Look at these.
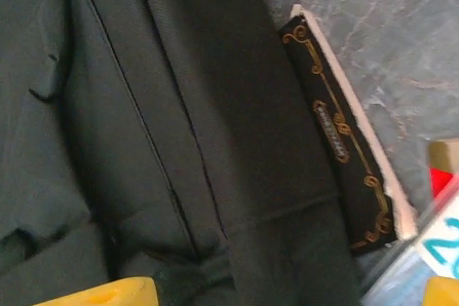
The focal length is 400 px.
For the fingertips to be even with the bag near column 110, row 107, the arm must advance thirteen centimetres.
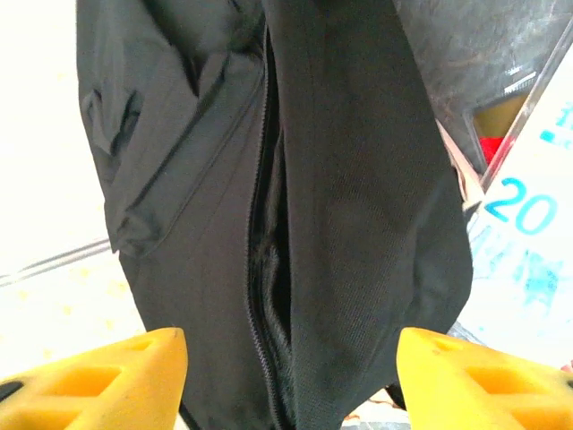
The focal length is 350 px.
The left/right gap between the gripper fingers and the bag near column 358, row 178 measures three centimetres right.
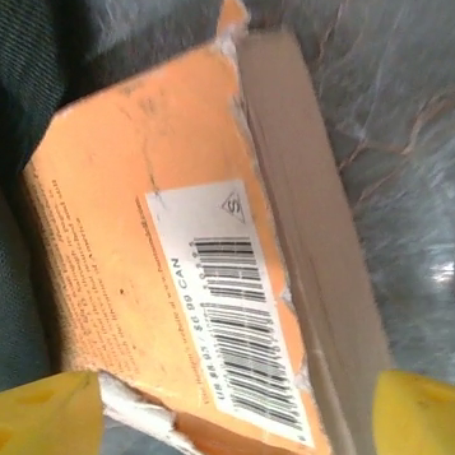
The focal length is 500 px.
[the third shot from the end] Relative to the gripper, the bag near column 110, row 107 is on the left.
